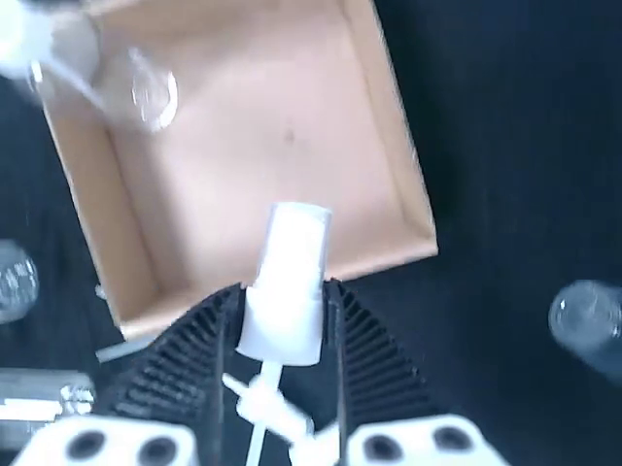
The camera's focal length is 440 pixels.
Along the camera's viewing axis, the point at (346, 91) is 23.6 centimetres out.
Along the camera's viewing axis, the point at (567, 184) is 24.4 centimetres out.
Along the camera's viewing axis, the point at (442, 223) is 25.2 centimetres out.
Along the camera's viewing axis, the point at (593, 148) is 24.0 centimetres out.
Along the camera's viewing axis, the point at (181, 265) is 25.9 centimetres out.
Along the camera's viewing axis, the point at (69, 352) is 27.1 centimetres out.
